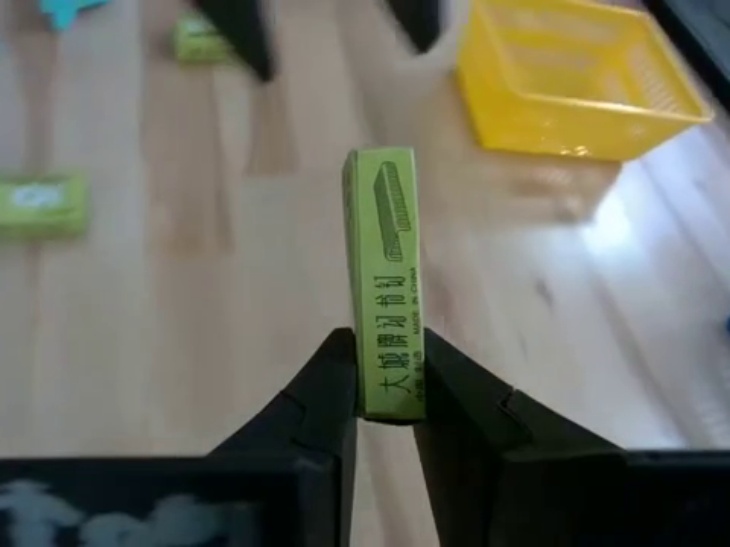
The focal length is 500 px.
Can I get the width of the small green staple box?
approximately 0.5 inches
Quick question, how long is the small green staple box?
approximately 2.0 inches
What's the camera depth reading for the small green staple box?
approximately 3.6 inches
